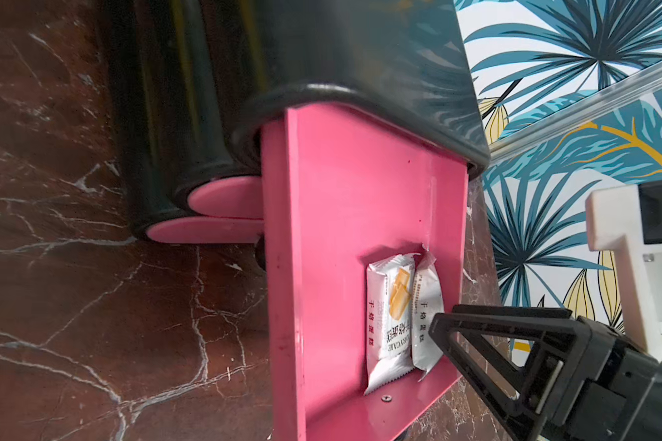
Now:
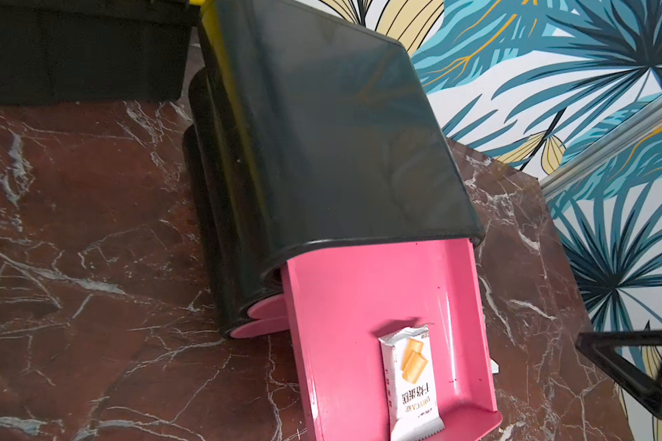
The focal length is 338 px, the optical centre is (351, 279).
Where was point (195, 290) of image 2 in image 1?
[90, 161]
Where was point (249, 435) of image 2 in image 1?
[162, 372]
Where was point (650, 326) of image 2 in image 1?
[544, 301]
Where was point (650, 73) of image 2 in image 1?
[595, 67]
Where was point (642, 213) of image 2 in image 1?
[557, 200]
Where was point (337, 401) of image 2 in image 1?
[307, 334]
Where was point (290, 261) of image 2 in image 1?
[290, 111]
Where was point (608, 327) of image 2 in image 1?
[510, 296]
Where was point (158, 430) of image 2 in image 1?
[16, 356]
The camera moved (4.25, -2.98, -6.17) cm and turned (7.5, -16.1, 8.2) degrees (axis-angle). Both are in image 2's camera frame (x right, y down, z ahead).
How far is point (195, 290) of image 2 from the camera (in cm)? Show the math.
Match in image 1: (90, 161)
Lens distortion: small, but non-square pixels can throw off triangulation
Depth by eye ≈ 32.2 cm
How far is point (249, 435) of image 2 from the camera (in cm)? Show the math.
Match in image 1: (162, 372)
Lens distortion: small, but non-square pixels can throw off triangulation
Depth by eye ≈ 29.8 cm
